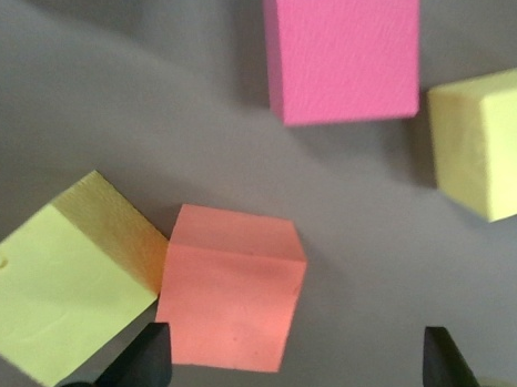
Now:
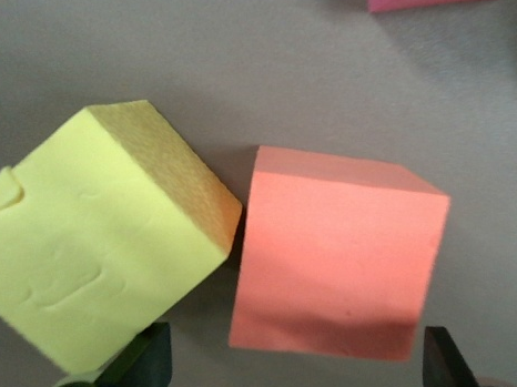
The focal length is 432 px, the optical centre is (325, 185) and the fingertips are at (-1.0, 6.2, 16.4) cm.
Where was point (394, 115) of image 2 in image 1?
[288, 184]
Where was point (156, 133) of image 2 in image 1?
[104, 202]
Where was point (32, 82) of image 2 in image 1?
[6, 156]
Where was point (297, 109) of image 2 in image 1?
[214, 177]
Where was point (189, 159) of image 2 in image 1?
[130, 217]
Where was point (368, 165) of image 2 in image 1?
[264, 224]
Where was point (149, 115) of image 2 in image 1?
[98, 187]
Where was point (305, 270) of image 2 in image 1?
[204, 308]
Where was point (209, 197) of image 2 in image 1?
[145, 249]
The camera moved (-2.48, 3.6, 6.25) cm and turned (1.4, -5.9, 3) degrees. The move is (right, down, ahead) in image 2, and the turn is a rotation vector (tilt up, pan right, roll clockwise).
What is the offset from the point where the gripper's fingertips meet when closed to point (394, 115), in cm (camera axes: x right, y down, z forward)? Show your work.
Match in image 1: (288, 184)
Lens distortion: small
Corrected for the turn = (288, 184) rotated by (-1.4, 5.9, -3) degrees = (333, 195)
Parallax in y = 195 - 115 = 80 px
Pixels from centre = 195 - 185 = 10 px
Depth = (focal length · move down - pixels from centre · move ahead) / parallax = (432 · 3.6 - 10 · 6.25) / 80 = (1555.2 - 62.5) / 80 = 1492.7 / 80 = 18.7 cm
Right of the camera = (x - centre x) · depth / focal length = (394 - 325) · 18.7 / 432 = 3.0 cm
Down from the camera = (y - centre y) · depth / focal length = (115 - 185) · 18.7 / 432 = -3.0 cm
Offset = (right, down, depth) - fingertips = (3.0, -3.0, 18.7) - (-1.0, 6.2, 16.4) = (4.0, -9.2, 2.3) cm
Would closing now pinch that exact spot? no
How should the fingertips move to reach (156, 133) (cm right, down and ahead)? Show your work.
Match in image 1: (104, 202)
Lens distortion: small
Corrected for the turn = (104, 202) rotated by (-1.4, 5.9, -3) degrees = (159, 221)
Parallax in y = 221 - 133 = 88 px
Pixels from centre = 221 - 185 = 36 px
Depth = (focal length · move down - pixels from centre · move ahead) / parallax = (432 · 3.6 - 36 · 6.25) / 88 = (1555.2 - 225) / 88 = 1330.2 / 88 = 15.1 cm
Right of the camera = (x - centre x) · depth / focal length = (156 - 325) · 15.1 / 432 = -5.9 cm
Down from the camera = (y - centre y) · depth / focal length = (133 - 185) · 15.1 / 432 = -1.8 cm
Offset = (right, down, depth) - fingertips = (-5.9, -1.8, 15.1) - (-1.0, 6.2, 16.4) = (-4.9, -8.0, -1.3) cm
Would closing now pinch that exact spot? no
